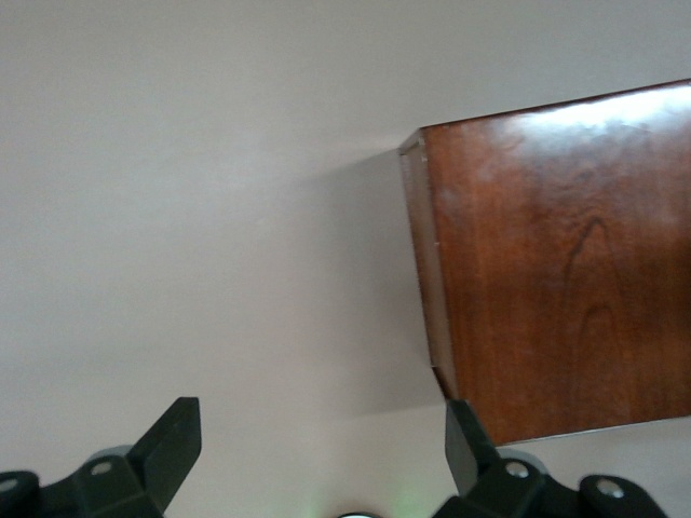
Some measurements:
What is the distance between the camera and the box seen at (561, 260)? A rough figure will do. Don't use digits.
Forty-one centimetres

Is it the point at (4, 216) or the point at (671, 260) that's closer to the camera?
The point at (671, 260)

The point at (337, 233) vs the point at (608, 135): is the first one farther from the camera? Answer yes or no.
Yes

Find the distance between the point at (4, 216) and the box seen at (561, 260). A rough figure will do. Don't use digits.
Seventy-seven centimetres

distance from camera to the point at (248, 384)? A rough figure will do. Don't use digits.
Sixty-seven centimetres

Checking: how far is the point at (248, 384) from the point at (337, 233)? A rough figure will do. Don't use digits.
Twenty-eight centimetres

Tell me the distance between the camera and the point at (328, 315). A rough figure will do. Don't use digits.
Sixty-five centimetres

i need the depth for the point at (53, 136)
A rough figure will do. Don't use digits.
Sixty-one centimetres

